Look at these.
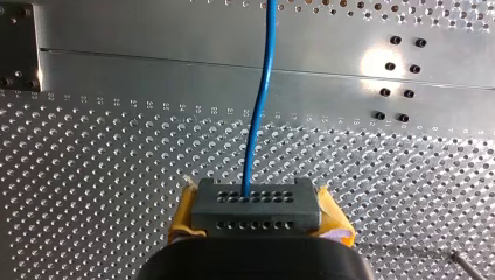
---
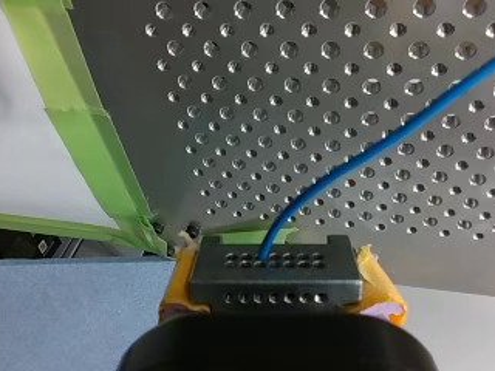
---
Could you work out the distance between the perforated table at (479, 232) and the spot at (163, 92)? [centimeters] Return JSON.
{"value_cm": 21.4}
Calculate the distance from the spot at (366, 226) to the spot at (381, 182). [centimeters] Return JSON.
{"value_cm": 4.1}
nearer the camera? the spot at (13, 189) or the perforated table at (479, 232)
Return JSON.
{"value": "perforated table at (479, 232)"}
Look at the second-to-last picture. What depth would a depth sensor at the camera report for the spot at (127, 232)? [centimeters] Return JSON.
{"value_cm": 49.0}
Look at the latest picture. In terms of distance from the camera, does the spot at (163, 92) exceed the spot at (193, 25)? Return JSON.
{"value": true}
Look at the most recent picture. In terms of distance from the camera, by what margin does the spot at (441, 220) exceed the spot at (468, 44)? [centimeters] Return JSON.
{"value_cm": 8.5}
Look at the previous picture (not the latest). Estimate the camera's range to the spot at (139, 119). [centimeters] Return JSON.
{"value_cm": 44.1}
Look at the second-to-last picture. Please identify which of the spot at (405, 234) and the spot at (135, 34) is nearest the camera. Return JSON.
{"value": "spot at (135, 34)"}
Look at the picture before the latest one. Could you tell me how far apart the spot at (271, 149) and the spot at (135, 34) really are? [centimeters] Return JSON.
{"value_cm": 21.6}
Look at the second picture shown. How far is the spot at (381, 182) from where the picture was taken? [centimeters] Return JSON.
{"value_cm": 28.6}
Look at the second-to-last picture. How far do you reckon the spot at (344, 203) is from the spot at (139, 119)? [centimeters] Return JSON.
{"value_cm": 29.3}
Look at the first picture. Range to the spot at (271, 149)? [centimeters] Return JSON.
{"value_cm": 45.8}
